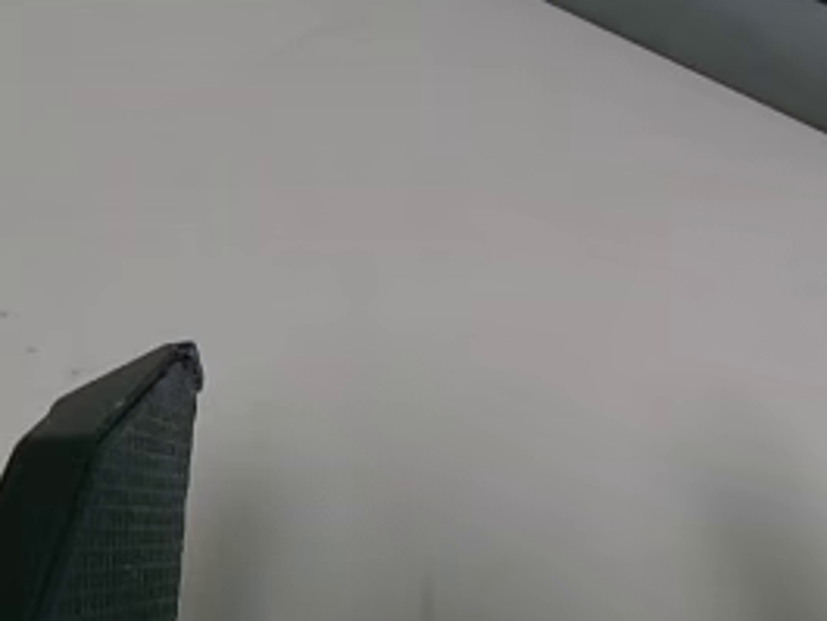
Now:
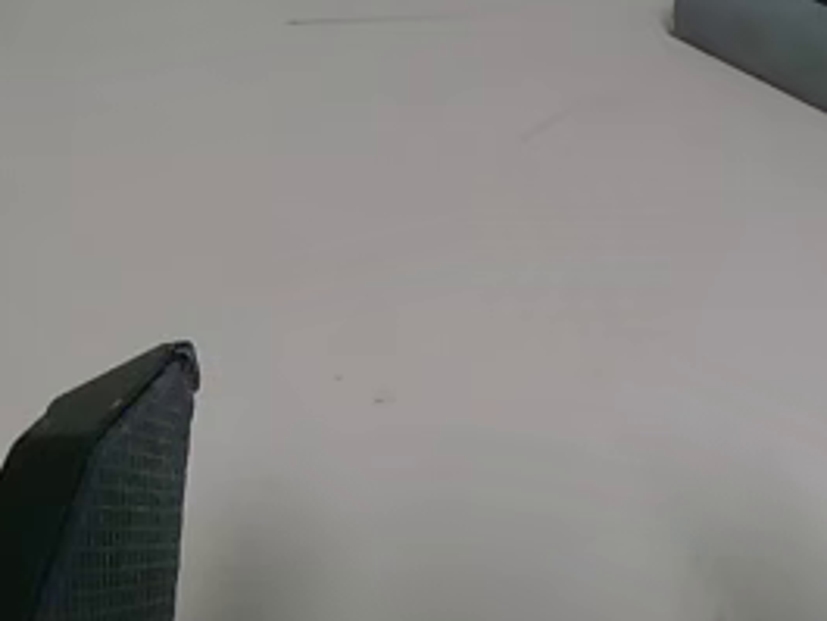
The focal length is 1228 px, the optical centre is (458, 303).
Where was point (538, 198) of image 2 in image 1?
[268, 133]
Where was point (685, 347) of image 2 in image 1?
[412, 286]
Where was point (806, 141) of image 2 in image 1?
[561, 52]
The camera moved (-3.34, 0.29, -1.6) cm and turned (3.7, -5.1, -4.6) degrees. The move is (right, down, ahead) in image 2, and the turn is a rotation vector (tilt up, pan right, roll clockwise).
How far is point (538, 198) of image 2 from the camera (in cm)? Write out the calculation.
Same point in image 1: (268, 133)
Lens distortion: small
With the camera's turn undone = (268, 133) rotated by (-3.7, 5.1, 4.6) degrees = (390, 204)
Shift in x = 390 - 538 = -148 px
Pixels from centre = 390 - 458 = -68 px
Depth = (focal length × move right - pixels from centre × move ahead) / shift = (1228 × (-3.34) - (-68) × (-1.6)) / (-148) = (-4101.52 - 108.8) / (-148) = -4210.32 / (-148) = 28.4 cm
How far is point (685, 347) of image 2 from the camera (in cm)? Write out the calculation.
Same point in image 1: (412, 286)
Lens distortion: small
With the camera's turn undone = (412, 286) rotated by (-3.7, 5.1, 4.6) degrees = (520, 366)
Shift in x = 520 - 685 = -165 px
Pixels from centre = 520 - 458 = 62 px
Depth = (focal length × move right - pixels from centre × move ahead) / shift = (1228 × (-3.34) - 62 × (-1.6)) / (-165) = (-4101.52 - (-99.2)) / (-165) = -4002.32 / (-165) = 24.3 cm
